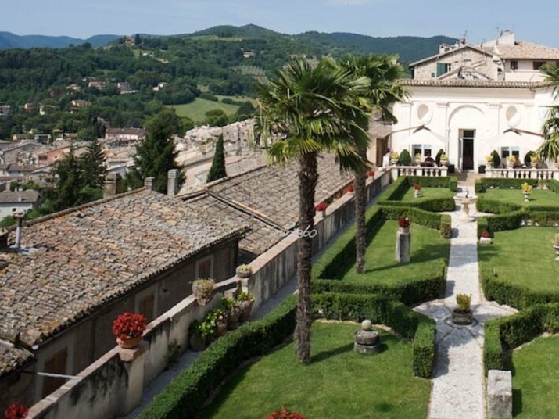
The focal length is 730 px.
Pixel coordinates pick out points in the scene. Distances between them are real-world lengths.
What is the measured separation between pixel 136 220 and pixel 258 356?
665 centimetres

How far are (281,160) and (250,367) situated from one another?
5.02 meters

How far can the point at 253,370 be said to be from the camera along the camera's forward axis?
56.5 feet

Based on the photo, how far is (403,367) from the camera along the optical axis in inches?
679

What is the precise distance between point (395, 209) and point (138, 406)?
80.3 feet

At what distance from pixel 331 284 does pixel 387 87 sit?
9.16 meters

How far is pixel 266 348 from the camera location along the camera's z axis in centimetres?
1856

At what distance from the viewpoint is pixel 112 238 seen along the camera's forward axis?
20460 mm

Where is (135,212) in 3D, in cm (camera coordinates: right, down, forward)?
(-458, 9, 2333)

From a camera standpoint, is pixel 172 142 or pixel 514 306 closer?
pixel 514 306

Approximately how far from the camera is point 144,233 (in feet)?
70.7

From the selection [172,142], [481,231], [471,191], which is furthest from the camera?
[172,142]

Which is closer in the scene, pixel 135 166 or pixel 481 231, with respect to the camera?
pixel 481 231

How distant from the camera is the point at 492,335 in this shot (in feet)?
57.5

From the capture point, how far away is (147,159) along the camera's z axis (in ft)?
225

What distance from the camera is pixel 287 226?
29.5 m

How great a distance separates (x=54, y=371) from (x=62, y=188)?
2104 inches

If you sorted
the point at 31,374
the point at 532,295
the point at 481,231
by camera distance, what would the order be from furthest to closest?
the point at 481,231
the point at 532,295
the point at 31,374

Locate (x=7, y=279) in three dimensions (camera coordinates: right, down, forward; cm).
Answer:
(-597, 154, 1608)

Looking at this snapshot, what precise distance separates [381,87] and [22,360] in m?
17.8

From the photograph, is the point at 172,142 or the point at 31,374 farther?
the point at 172,142

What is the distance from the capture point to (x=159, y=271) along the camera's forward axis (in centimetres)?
1871

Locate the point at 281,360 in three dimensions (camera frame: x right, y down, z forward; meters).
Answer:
(0.06, 3.70, 17.77)
